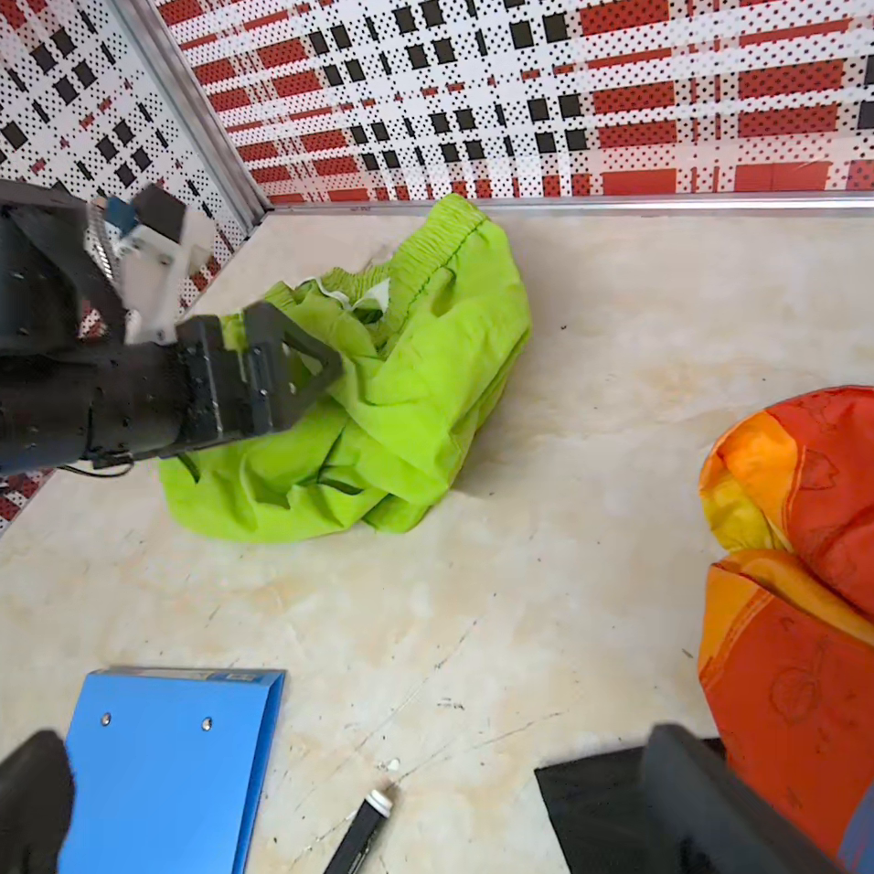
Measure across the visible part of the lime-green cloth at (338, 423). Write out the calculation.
Physical size ≈ 29.1 cm
Endpoints: (264, 541), (474, 207)
Apparent size = √((474 − 264)² + (541 − 207)²) = 395 px
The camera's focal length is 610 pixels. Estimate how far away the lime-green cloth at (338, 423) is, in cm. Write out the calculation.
Distance = focal length × physical size ÷ apparent size = 610 × 29.1 ÷ 395 = 44.9 cm
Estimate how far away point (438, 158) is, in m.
0.69
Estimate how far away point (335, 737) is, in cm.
37.2
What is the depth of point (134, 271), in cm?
35.0
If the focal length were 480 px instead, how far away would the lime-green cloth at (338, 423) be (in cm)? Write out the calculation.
Distance = focal length × physical size ÷ apparent size = 480 × 29.1 ÷ 395 = 35.4 cm
